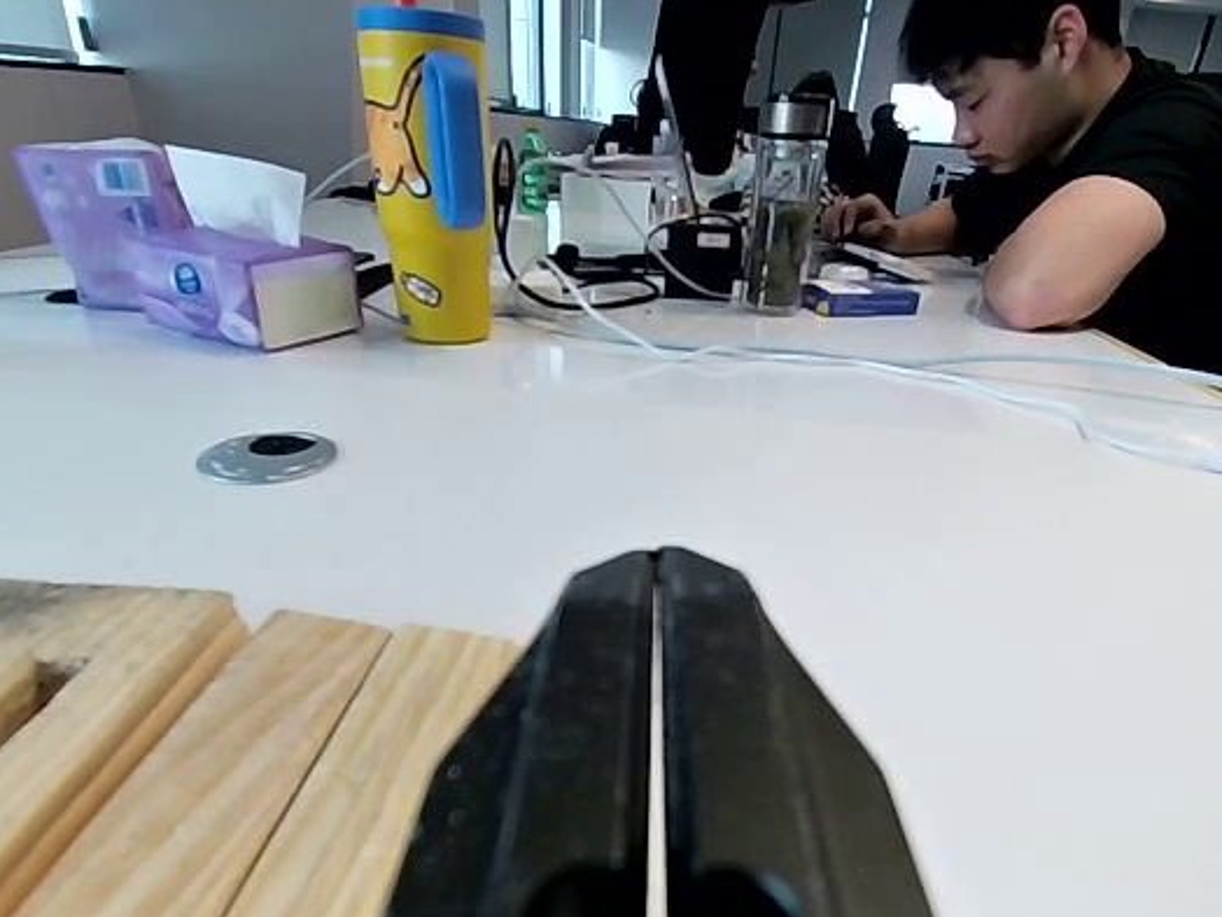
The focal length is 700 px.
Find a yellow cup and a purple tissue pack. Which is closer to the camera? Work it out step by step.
Yellow cup: at (420, 52), depth: about 43.8 cm
Purple tissue pack: at (103, 192), depth: about 51.4 cm
Depths: 43.8 < 51.4
Closer to the camera: yellow cup
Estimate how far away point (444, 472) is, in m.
0.33
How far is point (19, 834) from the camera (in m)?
0.13
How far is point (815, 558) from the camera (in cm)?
27.7
